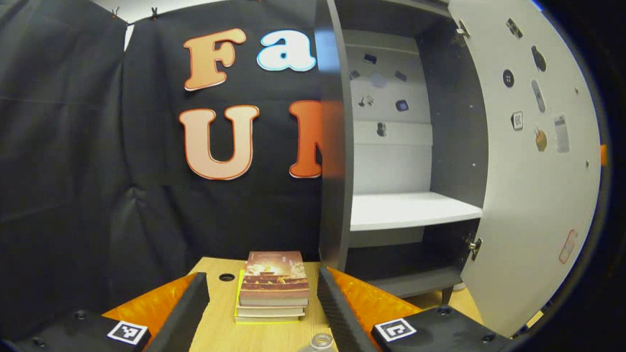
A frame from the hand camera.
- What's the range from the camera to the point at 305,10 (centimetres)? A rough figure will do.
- ~82 centimetres
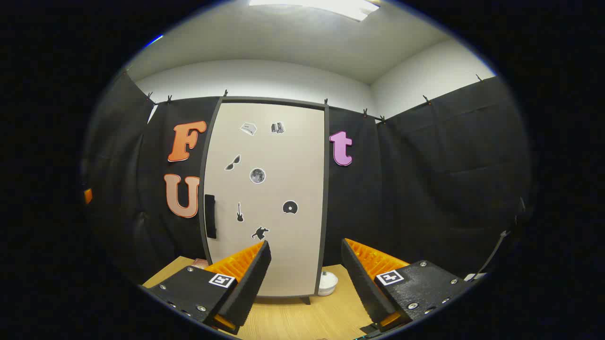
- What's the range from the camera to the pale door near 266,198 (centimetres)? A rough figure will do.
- ~44 centimetres
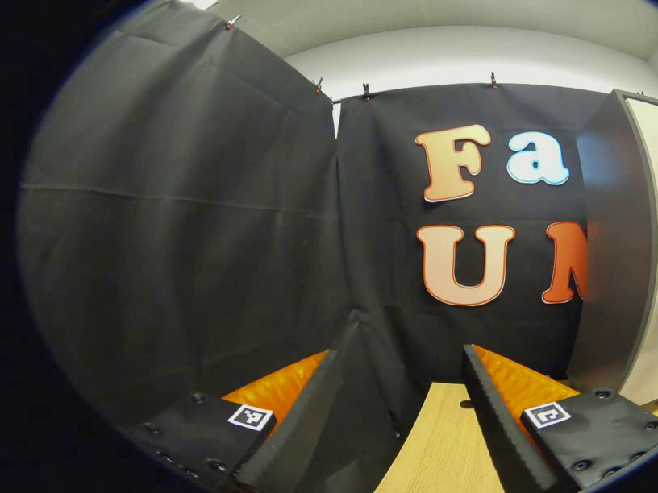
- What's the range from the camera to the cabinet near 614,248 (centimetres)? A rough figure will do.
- ~31 centimetres
